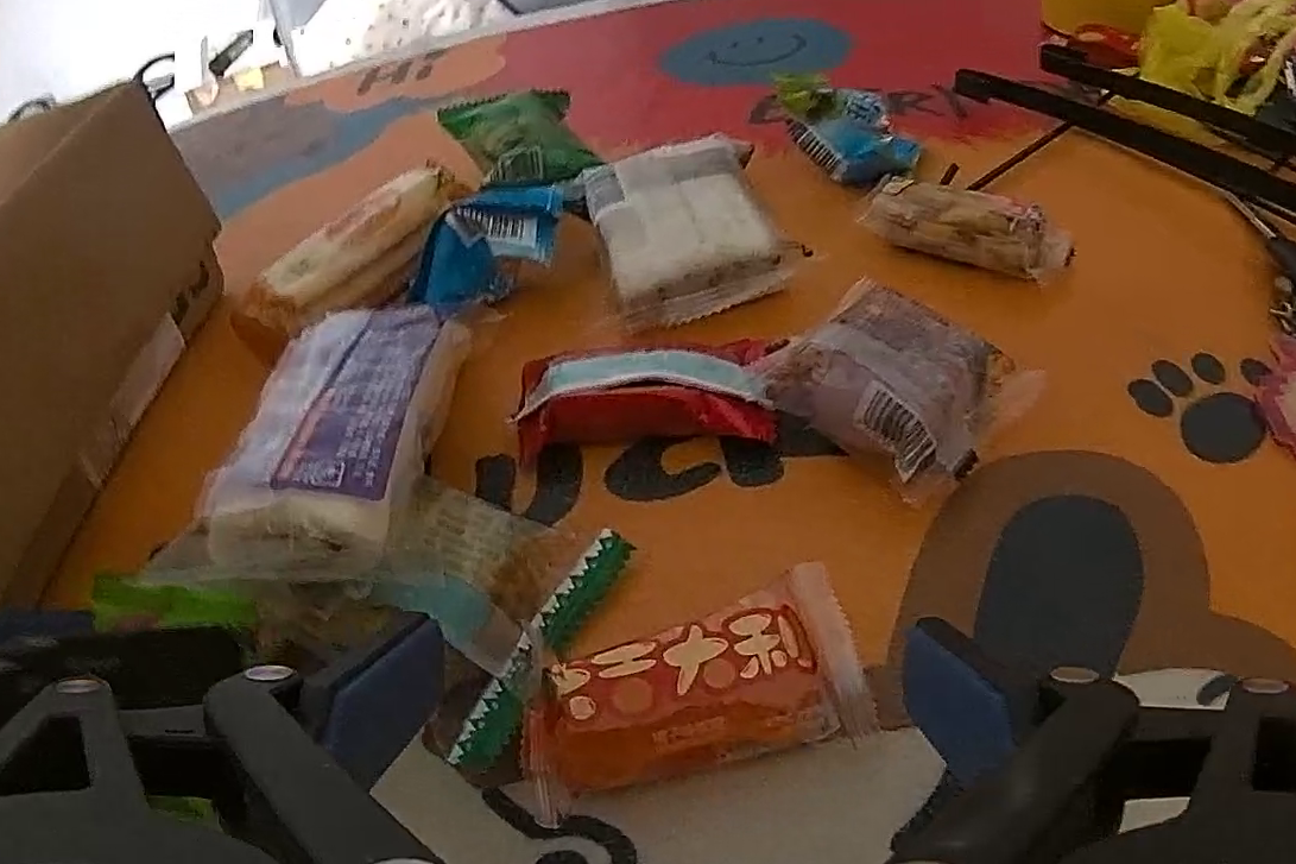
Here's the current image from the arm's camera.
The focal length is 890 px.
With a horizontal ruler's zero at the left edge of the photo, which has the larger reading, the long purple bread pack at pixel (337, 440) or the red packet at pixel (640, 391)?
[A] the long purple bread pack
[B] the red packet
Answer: [B] the red packet
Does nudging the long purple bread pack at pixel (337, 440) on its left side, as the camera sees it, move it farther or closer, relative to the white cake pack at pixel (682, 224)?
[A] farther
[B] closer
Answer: [B] closer
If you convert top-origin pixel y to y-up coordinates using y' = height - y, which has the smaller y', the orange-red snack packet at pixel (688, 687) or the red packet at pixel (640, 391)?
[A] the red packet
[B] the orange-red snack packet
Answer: [B] the orange-red snack packet
